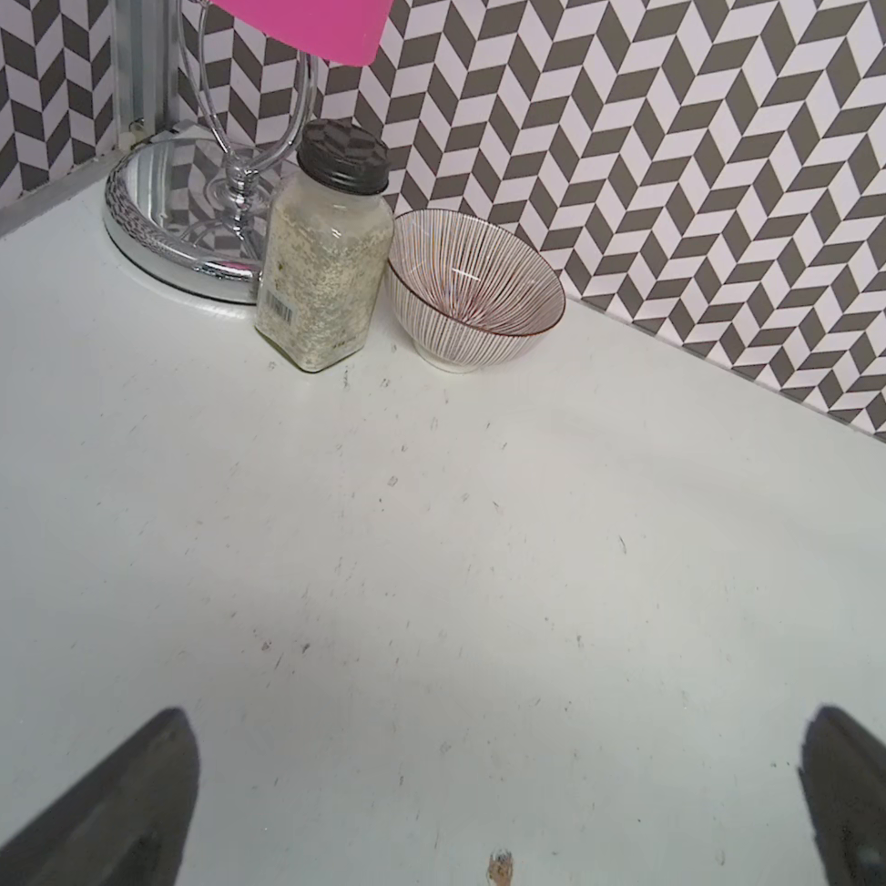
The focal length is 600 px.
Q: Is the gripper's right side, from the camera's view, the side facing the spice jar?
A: No.
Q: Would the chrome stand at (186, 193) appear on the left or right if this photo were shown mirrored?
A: Right.
